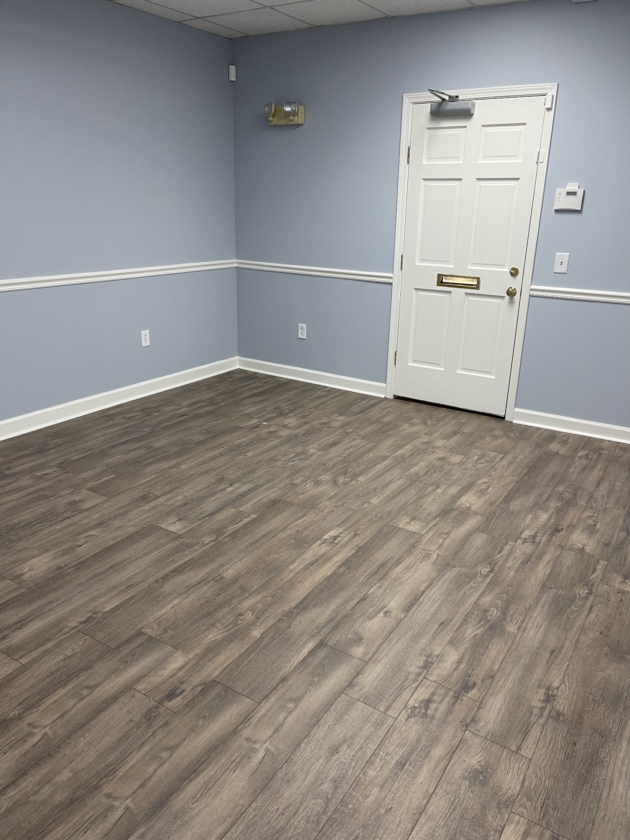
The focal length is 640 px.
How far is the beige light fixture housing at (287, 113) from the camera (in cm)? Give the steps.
Edges: (264, 113), (304, 113)
True size ≈ 29.9 cm
Apparent size = 304 - 264 = 40 px
Depth = focal length · true size / apparent size = 640 · 29.9 / 40 = 478.4 cm
